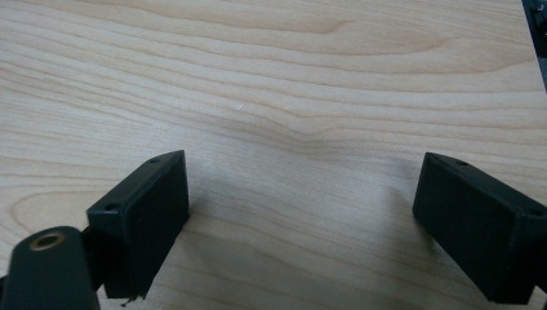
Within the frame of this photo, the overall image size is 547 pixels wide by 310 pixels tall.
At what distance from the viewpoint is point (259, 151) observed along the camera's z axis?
113 millimetres

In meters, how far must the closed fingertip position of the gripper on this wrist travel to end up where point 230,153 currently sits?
0.03

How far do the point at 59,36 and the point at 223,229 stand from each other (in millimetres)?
136

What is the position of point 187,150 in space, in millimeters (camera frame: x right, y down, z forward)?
(-34, -2, 113)

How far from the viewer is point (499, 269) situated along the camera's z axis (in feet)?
0.20

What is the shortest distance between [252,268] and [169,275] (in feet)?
0.09

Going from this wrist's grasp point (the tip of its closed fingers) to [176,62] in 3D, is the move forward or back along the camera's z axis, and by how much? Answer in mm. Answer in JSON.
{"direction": "forward", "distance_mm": 23}

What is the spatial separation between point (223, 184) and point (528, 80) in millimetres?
145

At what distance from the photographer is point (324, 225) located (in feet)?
0.33

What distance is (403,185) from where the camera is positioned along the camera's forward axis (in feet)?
0.35

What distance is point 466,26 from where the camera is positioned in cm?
14.5

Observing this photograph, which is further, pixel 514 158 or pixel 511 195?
pixel 514 158

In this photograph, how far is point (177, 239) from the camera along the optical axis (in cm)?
9.7

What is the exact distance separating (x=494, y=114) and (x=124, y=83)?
0.545 feet

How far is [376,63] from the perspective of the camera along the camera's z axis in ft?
0.44

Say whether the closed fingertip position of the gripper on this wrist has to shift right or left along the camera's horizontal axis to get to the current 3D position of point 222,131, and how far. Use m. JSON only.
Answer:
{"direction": "left", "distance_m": 0.030}

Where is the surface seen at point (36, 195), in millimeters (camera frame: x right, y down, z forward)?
(-89, 15, 104)

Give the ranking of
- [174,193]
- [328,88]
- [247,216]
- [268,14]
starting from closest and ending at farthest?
[174,193], [247,216], [328,88], [268,14]

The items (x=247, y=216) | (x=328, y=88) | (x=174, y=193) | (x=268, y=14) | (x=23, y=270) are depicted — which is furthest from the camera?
(x=268, y=14)

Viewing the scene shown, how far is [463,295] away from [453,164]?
45mm

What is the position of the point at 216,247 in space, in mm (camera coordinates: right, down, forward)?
(-19, 32, 96)

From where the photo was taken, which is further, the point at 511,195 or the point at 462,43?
the point at 462,43

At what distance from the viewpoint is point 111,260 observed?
60 millimetres

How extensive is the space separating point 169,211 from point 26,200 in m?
0.07

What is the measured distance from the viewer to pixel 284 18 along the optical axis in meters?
0.15

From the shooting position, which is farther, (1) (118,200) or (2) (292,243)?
(2) (292,243)

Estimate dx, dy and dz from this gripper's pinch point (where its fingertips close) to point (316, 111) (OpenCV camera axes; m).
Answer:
(0.010, -0.025, 0.009)
